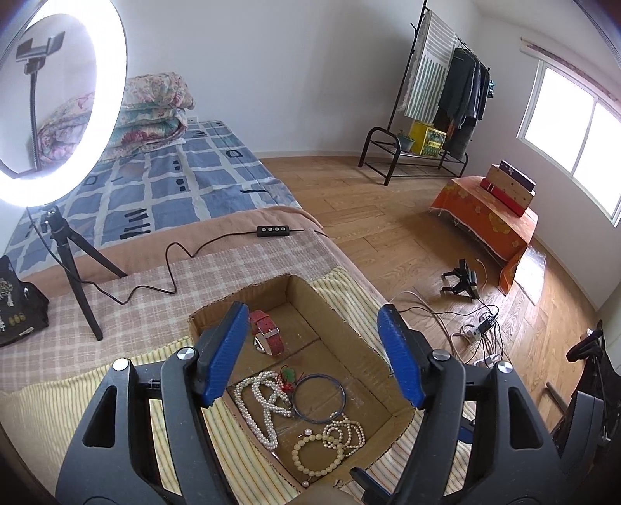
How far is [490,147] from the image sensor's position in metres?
2.092

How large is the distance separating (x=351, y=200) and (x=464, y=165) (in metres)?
1.962

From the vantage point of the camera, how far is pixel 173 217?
495 mm

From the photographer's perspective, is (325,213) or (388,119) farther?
(388,119)

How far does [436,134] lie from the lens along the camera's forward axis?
1724 mm

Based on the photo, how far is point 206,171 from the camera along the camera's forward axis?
0.701m

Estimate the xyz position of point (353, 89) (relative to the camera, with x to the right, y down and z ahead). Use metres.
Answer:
(0.328, -1.213, 1.566)

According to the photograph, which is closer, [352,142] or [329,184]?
[329,184]

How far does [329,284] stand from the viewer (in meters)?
0.411

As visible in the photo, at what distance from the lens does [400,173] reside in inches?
75.91

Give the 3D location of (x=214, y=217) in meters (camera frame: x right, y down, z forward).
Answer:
(-0.216, -0.061, 0.499)

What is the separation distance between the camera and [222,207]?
560mm

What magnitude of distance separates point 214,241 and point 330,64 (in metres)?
1.576

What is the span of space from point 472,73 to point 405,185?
4.071ft

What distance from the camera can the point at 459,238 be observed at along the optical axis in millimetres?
1352

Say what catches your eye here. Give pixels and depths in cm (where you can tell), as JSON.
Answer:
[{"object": "shallow brown cardboard box", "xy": [342, 326], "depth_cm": 29.5}, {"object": "long white pearl necklace", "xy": [260, 404]}, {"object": "striped yellow bedcover", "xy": [51, 400]}, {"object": "thin dark blue bangle", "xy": [318, 398]}, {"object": "red leather-strap watch", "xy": [266, 336], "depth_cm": 26.0}, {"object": "cream bead bracelet", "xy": [316, 455]}]

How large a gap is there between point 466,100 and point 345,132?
1.123m

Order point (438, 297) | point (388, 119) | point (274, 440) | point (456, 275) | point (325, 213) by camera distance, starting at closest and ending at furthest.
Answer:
point (274, 440) → point (438, 297) → point (456, 275) → point (325, 213) → point (388, 119)
